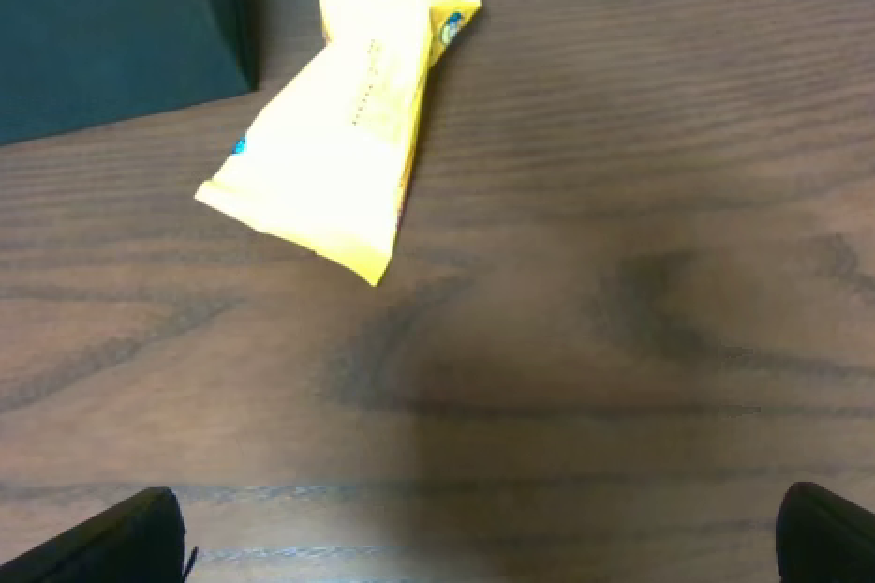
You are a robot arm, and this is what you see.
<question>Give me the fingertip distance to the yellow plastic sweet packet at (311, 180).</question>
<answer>about 0.144 meters</answer>
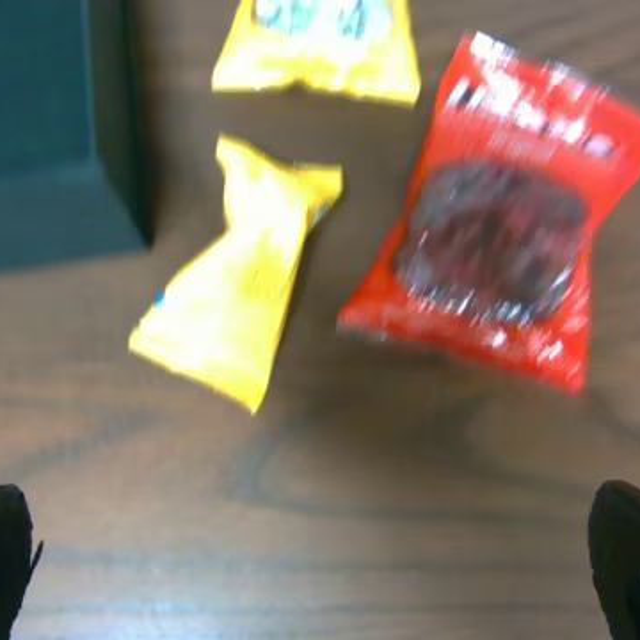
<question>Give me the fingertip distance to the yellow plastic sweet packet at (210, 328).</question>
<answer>about 0.176 meters</answer>
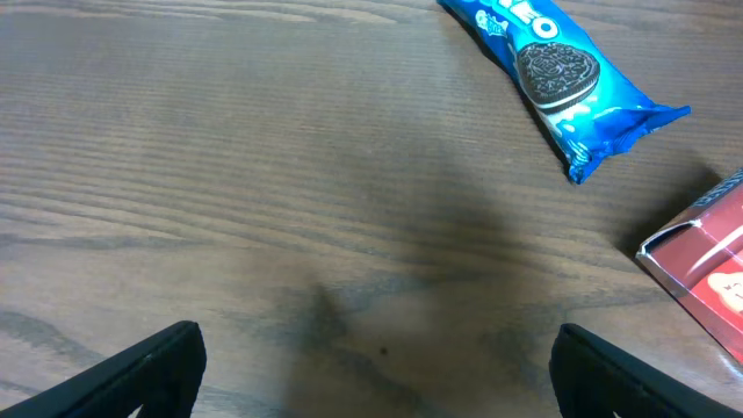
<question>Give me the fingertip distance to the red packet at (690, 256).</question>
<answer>about 0.135 meters</answer>
